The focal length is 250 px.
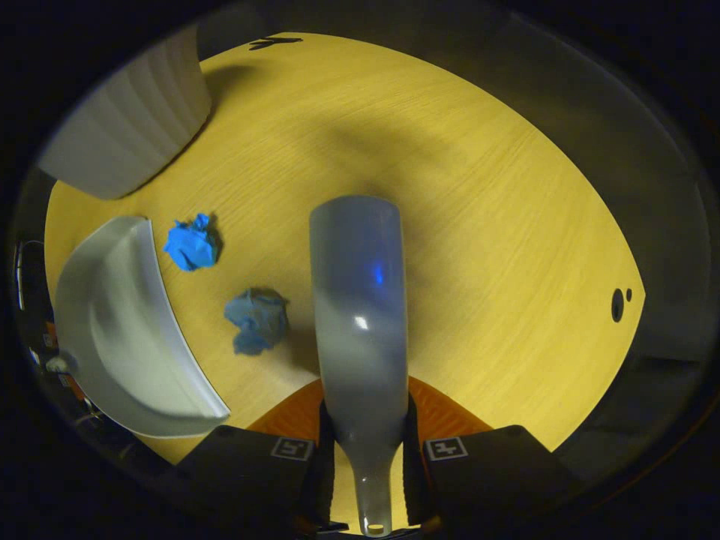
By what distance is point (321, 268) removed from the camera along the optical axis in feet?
0.284

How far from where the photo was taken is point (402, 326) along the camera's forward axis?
0.288ft

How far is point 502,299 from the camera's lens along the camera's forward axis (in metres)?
0.168

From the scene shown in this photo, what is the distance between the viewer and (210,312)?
15.1 cm

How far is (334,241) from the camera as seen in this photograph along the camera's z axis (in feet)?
0.276

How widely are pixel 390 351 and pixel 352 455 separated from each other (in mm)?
69

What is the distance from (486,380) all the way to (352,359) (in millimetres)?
150

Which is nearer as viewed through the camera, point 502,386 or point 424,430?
point 424,430

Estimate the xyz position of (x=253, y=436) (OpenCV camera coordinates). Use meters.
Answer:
(-0.039, 0.067, 0.060)

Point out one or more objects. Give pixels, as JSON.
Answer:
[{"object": "dustpan", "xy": [116, 330]}, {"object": "wooden desk", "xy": [484, 225]}]

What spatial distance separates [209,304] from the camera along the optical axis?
0.496 feet

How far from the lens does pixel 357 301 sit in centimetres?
8.2

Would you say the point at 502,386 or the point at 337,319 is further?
the point at 502,386

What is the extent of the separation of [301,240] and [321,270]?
0.268ft

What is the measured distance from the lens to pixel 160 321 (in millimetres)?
142

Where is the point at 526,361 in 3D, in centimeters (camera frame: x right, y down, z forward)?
(15.1, 9.3, 16.6)
